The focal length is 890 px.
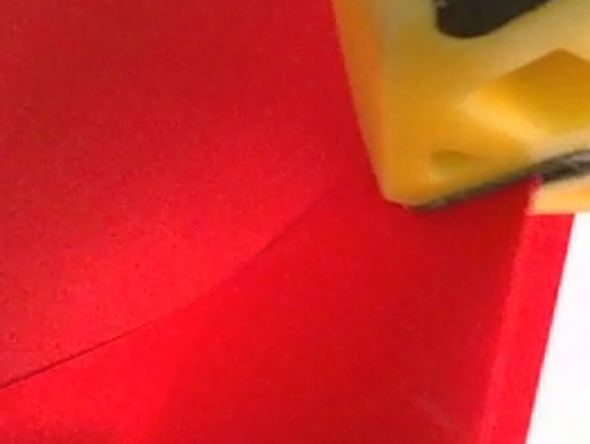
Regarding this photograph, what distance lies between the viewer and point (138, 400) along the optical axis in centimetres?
11.1

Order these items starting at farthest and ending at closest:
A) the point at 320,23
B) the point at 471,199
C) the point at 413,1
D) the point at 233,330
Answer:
the point at 320,23 → the point at 233,330 → the point at 471,199 → the point at 413,1

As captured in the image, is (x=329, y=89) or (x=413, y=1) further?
(x=329, y=89)

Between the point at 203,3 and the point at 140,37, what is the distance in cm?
1.1

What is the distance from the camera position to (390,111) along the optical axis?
6.5cm

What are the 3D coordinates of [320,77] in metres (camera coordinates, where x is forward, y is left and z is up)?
(0.129, -0.004, 0.021)

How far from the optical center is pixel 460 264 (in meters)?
0.09

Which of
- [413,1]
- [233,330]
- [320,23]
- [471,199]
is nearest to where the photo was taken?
[413,1]

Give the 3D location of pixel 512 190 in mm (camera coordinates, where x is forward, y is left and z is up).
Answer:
(82, -20, 3)

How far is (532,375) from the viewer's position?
0.12m

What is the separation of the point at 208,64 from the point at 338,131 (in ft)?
0.07

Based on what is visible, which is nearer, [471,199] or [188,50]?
[471,199]

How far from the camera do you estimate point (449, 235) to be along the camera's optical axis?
87 mm

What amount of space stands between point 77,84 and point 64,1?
1.4 cm

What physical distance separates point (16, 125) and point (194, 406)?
0.05 metres

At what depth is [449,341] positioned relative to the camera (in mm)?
85

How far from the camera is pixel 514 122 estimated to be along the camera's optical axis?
6.6cm

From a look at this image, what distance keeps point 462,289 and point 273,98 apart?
2.05 inches

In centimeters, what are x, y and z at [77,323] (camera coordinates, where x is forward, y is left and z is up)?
(11.5, 2.8, -1.3)

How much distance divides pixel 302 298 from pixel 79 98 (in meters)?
0.05

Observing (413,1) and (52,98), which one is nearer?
(413,1)

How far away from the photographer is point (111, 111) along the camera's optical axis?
4.88 inches

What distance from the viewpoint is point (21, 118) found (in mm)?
123
